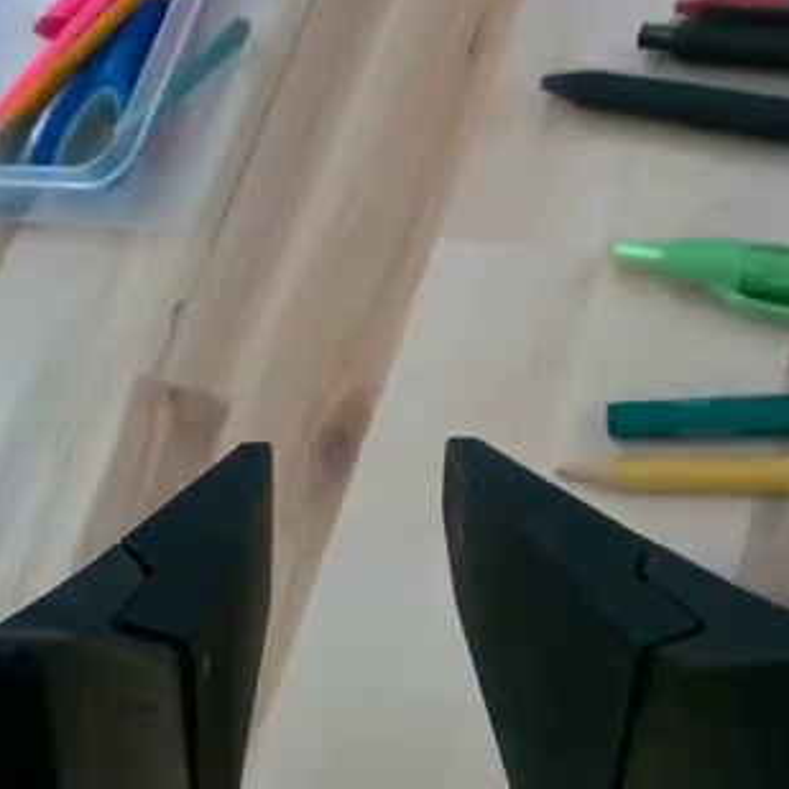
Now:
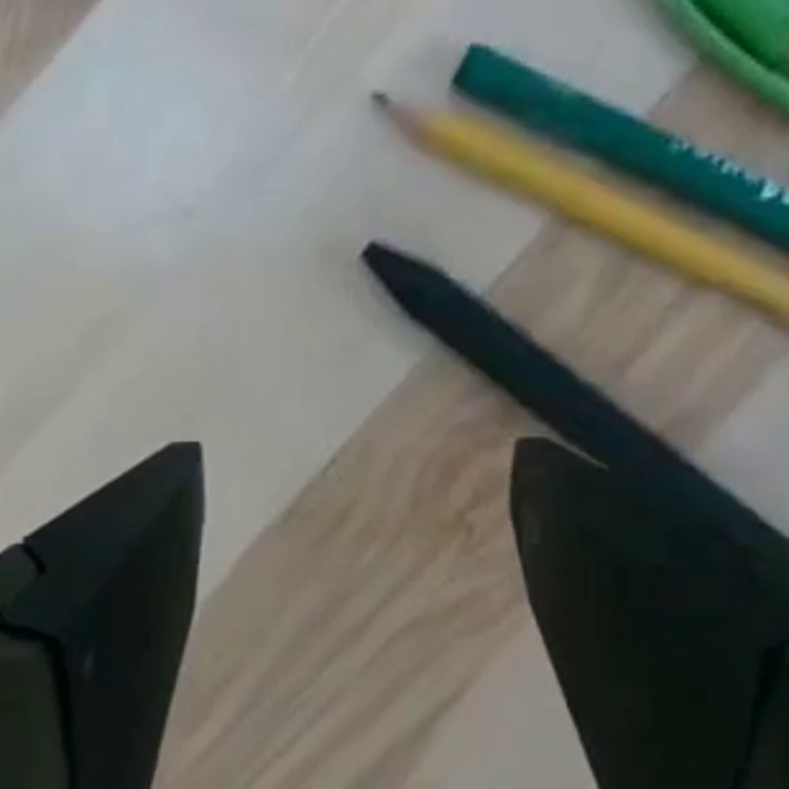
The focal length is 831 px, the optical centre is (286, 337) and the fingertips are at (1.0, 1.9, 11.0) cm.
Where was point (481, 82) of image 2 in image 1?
[629, 427]
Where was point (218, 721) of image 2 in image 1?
out of view
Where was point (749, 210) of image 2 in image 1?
out of view
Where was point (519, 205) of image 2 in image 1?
[722, 502]
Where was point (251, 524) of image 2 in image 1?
out of view
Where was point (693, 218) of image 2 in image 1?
out of view
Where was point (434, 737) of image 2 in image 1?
out of view
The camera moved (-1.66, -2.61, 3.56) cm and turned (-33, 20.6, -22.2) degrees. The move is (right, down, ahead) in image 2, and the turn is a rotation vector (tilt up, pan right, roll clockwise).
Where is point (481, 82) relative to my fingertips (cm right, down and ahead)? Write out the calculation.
Same point in image 1: (629, 427)
Lens distortion: small
With the camera's turn undone = (629, 427) rotated by (33, -20.6, 22.2) degrees = (361, 9)
Shift in x = 361 - 481 = -120 px
Pixels from centre = 361 - 286 = 75 px
Depth = (focal length · move right - pixels from centre · move ahead) / shift = (831 · (-1.66) - 75 · 3.56) / (-120) = (-1379.46 - 267) / (-120) = -1646.46 / (-120) = 13.7 cm
Right of the camera = (x - centre x) · depth / focal length = (481 - 286) · 13.7 / 831 = 3.2 cm
Down from the camera = (y - centre y) · depth / focal length = (82 - 337) · 13.7 / 831 = -4.2 cm
Offset = (right, down, depth) - fingertips = (3.2, -4.2, 13.7) - (1.0, 1.9, 11.0) = (2.2, -6.1, 2.7) cm
Would the fingertips close on that exact spot? no
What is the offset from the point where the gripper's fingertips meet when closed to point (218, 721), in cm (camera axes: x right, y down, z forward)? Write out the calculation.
Same point in image 1: out of view, so can't triangulate
Depth ≈ 15.6 cm
Right of the camera = (x - centre x) · depth / focal length = (218 - 286) · 15.6 / 831 = -1.3 cm
Down from the camera = (y - centre y) · depth / focal length = (721 - 337) · 15.6 / 831 = 7.2 cm
Offset = (right, down, depth) - fingertips = (-1.3, 7.2, 15.6) - (1.0, 1.9, 11.0) = (-2.3, 5.3, 4.6) cm
Would the fingertips close on that exact spot? no
